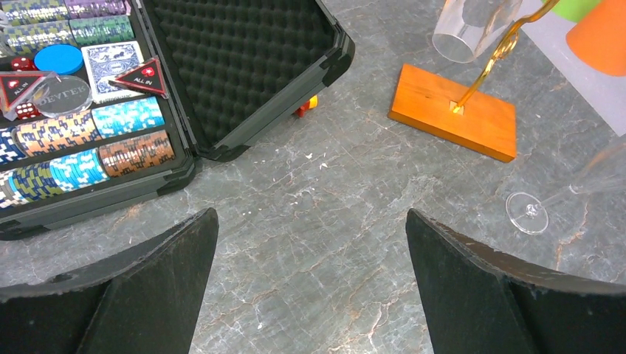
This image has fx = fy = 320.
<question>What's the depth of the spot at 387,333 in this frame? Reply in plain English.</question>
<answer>From the lens, the spot at 387,333 is about 361 mm away.</answer>
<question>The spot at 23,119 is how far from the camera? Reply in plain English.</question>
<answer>The spot at 23,119 lies at roughly 347 mm from the camera.</answer>
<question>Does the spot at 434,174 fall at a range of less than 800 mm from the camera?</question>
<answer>yes</answer>
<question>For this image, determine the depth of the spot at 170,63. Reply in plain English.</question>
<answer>The depth of the spot at 170,63 is 420 mm.</answer>
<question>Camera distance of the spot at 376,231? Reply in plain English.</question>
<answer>From the viewpoint of this photo, the spot at 376,231 is 418 mm away.</answer>
